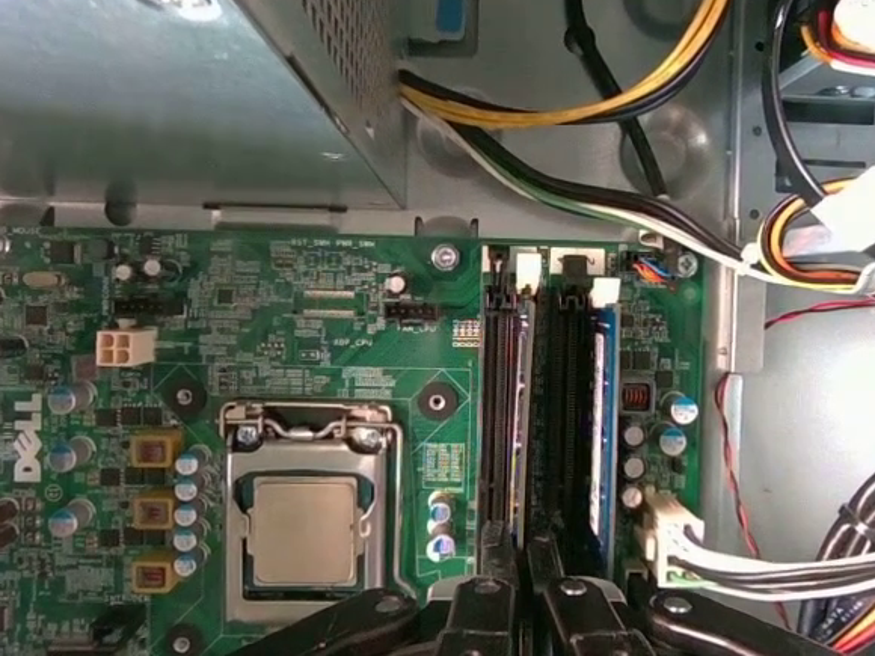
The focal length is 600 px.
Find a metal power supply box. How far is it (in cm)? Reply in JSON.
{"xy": [196, 68], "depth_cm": 6.6}
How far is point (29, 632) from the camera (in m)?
0.18
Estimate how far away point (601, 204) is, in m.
0.18
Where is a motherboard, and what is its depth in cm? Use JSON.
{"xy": [302, 323], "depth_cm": 17.8}
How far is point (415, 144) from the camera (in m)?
0.19
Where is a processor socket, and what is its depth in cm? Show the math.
Pixel: (307, 513)
Endpoints: (302, 477), (302, 587)
Apparent size = 587 - 477 = 110 px
Physical size ~ 3.3 cm
Distance = focal length * physical size / apparent size = 600 * 3.3 / 110 = 18.0 cm
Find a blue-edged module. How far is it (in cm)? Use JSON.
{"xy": [602, 416], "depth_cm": 15.8}
